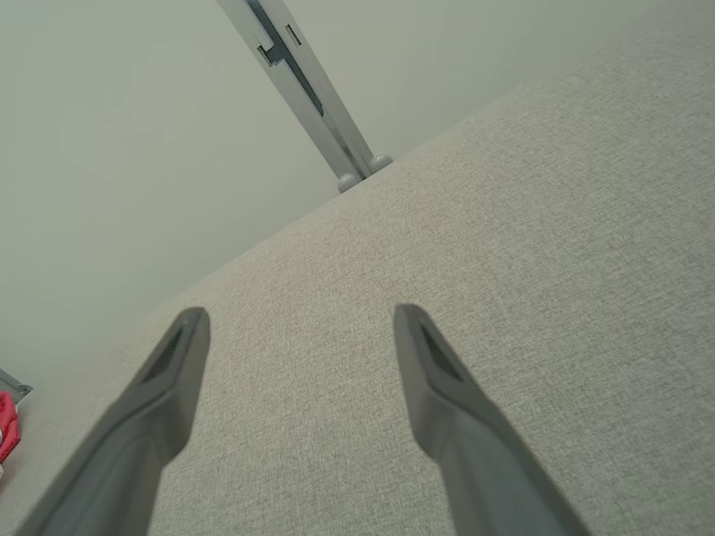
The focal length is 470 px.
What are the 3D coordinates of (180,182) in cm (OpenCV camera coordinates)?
(-33.2, -16.2, 84.2)

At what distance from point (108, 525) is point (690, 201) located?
296 mm

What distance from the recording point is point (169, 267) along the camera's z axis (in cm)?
93.8

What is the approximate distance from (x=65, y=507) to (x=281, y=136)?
2.686ft

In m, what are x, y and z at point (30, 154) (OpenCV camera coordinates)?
(-0.595, -0.210, 0.773)

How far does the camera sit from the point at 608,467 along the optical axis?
0.194 metres

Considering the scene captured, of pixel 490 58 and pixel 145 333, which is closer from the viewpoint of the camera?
pixel 145 333

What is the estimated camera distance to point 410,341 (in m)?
0.098

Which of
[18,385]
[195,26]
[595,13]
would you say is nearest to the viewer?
[195,26]

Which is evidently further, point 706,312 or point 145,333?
point 145,333

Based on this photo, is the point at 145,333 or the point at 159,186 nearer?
the point at 145,333

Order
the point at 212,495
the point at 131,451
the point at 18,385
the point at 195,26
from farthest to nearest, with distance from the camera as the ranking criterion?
the point at 18,385
the point at 195,26
the point at 212,495
the point at 131,451

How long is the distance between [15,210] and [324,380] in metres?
0.859

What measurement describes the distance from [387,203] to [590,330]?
0.734 ft

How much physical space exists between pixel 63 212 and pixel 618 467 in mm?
955

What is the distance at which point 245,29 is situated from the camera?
725 mm

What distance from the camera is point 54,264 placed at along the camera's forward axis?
0.897 meters

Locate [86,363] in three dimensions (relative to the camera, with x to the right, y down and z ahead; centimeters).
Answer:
(-33.9, 12.0, 53.8)

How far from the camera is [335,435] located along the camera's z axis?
0.260 meters

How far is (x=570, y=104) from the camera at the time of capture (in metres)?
0.393

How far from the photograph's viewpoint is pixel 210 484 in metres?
0.279

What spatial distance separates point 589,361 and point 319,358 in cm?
15.5

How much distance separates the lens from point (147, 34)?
2.313 ft
